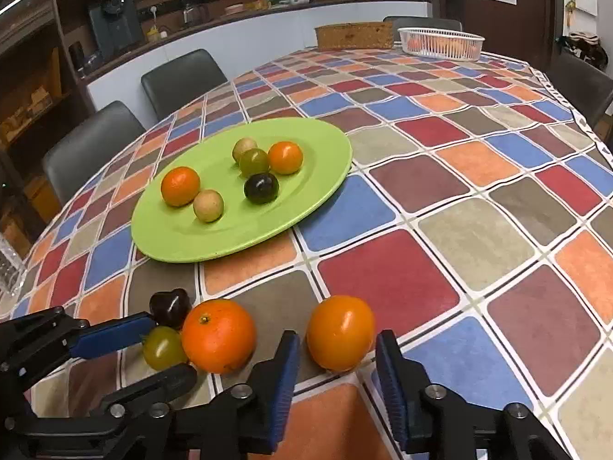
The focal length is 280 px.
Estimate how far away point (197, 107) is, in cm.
51.6
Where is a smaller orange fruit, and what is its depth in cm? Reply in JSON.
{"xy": [340, 332], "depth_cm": 12.3}
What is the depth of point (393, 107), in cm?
34.3
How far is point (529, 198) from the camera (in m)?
0.202
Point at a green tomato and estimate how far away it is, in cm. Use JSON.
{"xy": [163, 347], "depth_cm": 13.0}
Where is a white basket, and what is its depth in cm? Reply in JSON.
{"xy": [442, 43], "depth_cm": 57.3}
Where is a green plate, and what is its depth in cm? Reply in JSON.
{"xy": [168, 239], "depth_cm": 19.5}
